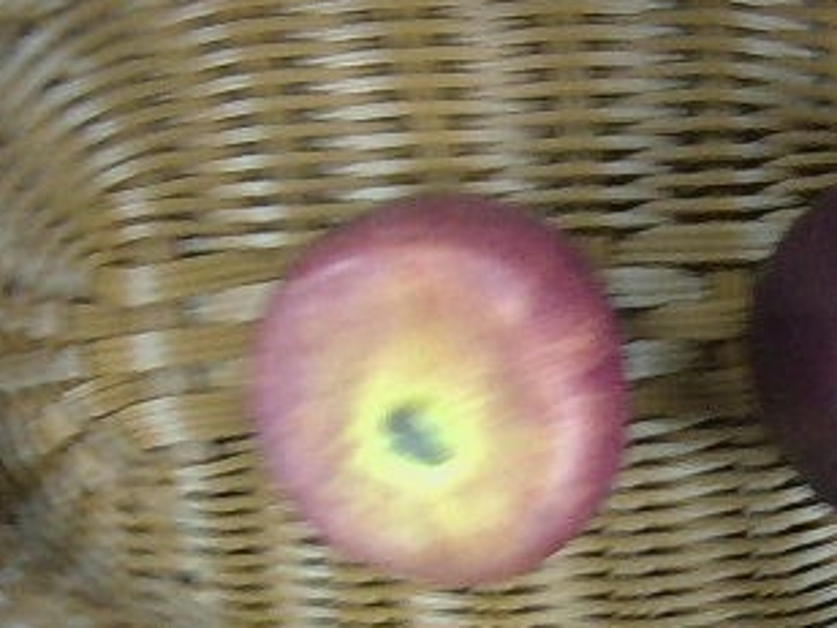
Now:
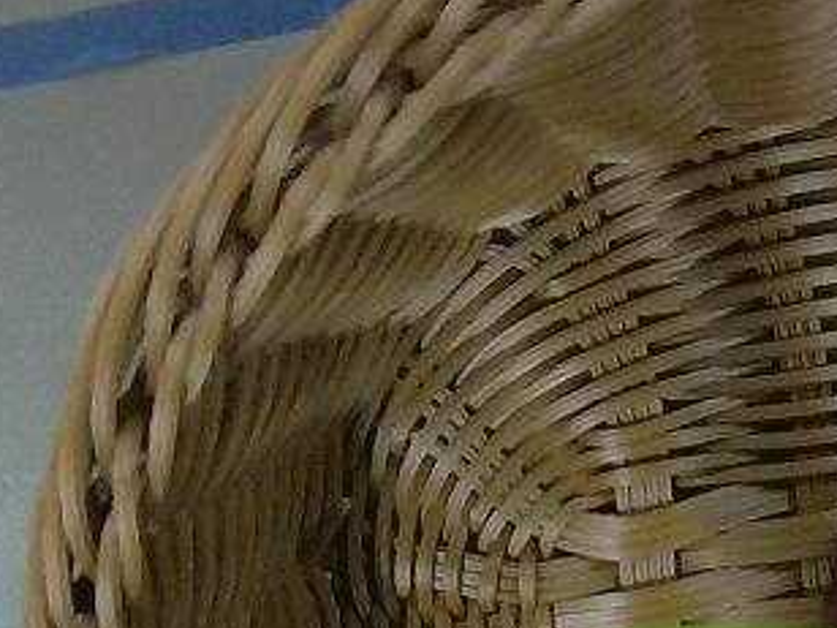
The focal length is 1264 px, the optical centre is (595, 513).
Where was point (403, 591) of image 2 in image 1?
out of view
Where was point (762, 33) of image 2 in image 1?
out of view
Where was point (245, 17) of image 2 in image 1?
out of view
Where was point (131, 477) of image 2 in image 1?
out of view
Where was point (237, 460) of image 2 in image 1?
out of view
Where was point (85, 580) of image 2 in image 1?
out of view
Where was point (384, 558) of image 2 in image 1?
out of view
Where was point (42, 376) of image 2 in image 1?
out of view
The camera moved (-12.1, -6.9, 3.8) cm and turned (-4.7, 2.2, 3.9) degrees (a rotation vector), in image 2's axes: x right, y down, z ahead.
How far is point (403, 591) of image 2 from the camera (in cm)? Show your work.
In image 1: out of view, so can't triangulate
Estimated depth ≈ 23.1 cm
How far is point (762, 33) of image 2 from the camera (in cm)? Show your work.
In image 1: out of view, so can't triangulate
Estimated depth ≈ 17.8 cm
